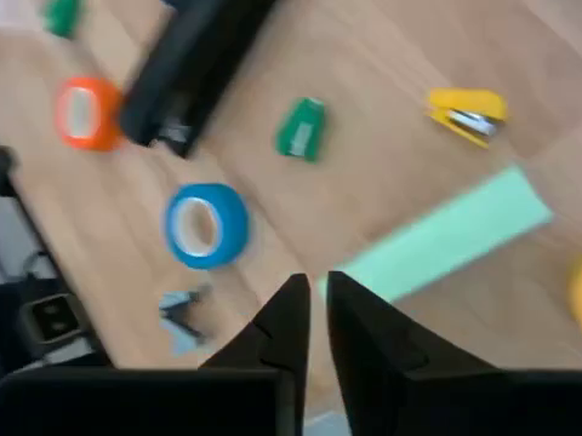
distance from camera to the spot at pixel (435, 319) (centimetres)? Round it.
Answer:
23cm
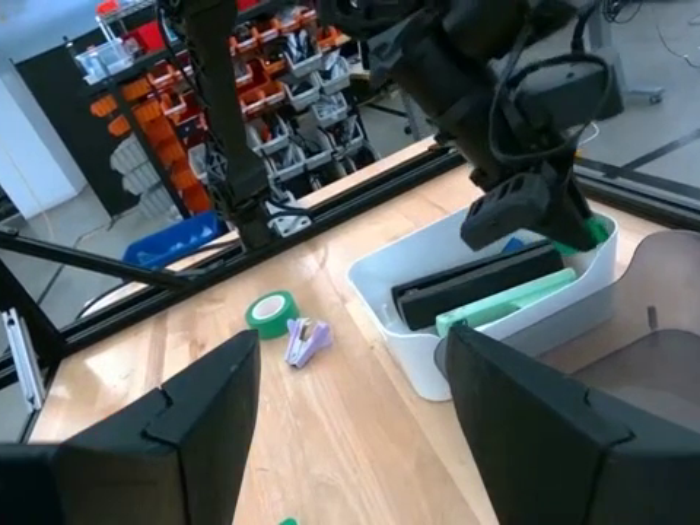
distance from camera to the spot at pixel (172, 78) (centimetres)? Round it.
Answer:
234cm
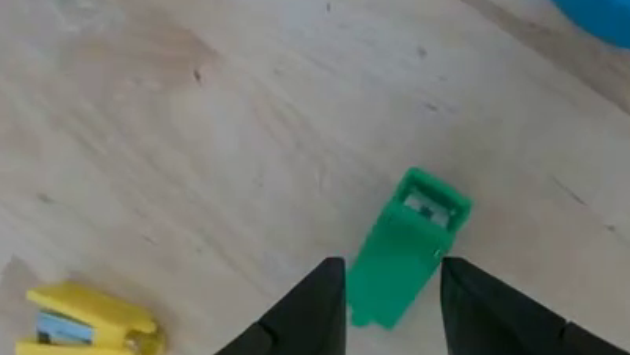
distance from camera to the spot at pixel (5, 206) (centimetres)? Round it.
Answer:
16cm
